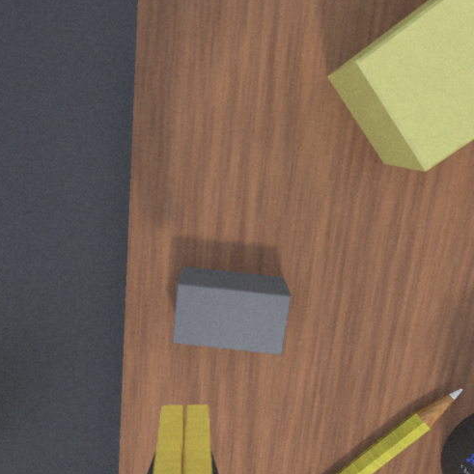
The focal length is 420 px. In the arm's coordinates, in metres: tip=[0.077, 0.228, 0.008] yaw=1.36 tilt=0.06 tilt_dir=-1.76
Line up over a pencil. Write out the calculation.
Pencil: pixel (378, 453)
Spot straight below the gripper: (195, 338)
Error right in the picture ≈ 0.091 m
Error up in the picture ≈ -0.070 m
Picture right, in the arm's axes = (cos(yaw), sin(yaw)) = (cos(1.36), sin(1.36)) = (0.209, 0.978)
Picture up, in the arm's axes = (-sin(yaw), cos(yaw)) = (-0.978, 0.209)
Move = error right × picture right + error up × picture up = 0.091 × (0.209, 0.978) + (-0.070) × (-0.978, 0.209) = (0.087, 0.074) m
New position = tip + move = (0.077, 0.228) + (0.087, 0.074) = (0.164, 0.302) m
Length of the move = √(0.087² + 0.074²) = 0.114 m
Lined up before moving (within 0.02 m)? 0.114 ≥ 0.02, so no
